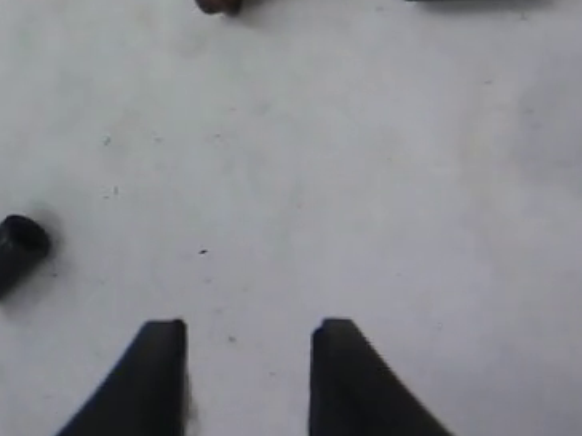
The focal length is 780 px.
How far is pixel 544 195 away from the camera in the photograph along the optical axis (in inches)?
8.16

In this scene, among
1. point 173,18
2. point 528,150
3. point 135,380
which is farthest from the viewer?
point 173,18

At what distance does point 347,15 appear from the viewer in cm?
22.0

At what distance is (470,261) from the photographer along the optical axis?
21.5 cm

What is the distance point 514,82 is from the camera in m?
0.207

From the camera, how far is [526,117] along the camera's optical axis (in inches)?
8.13

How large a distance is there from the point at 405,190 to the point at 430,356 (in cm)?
4.6

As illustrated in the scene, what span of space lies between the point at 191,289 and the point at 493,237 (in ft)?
0.304

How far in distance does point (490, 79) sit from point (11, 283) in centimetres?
16.8

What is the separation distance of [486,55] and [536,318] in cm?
7.0

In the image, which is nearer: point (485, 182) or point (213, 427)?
point (485, 182)

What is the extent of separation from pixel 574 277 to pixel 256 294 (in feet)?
0.289

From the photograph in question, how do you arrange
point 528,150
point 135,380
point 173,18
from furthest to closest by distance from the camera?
point 173,18 > point 528,150 > point 135,380

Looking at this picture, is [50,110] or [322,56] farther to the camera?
[50,110]

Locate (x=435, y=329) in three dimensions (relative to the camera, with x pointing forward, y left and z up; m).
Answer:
(0.221, -0.039, -0.030)

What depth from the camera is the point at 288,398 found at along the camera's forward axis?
23.9 centimetres

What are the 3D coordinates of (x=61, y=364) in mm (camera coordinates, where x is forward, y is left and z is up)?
(267, 78, -50)

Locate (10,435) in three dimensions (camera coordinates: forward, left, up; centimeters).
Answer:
(27.8, 9.9, -7.6)

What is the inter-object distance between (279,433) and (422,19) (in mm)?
128

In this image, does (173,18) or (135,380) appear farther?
(173,18)

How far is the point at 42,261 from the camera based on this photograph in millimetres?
265

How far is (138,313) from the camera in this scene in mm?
254

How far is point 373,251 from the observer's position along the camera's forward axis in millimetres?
224
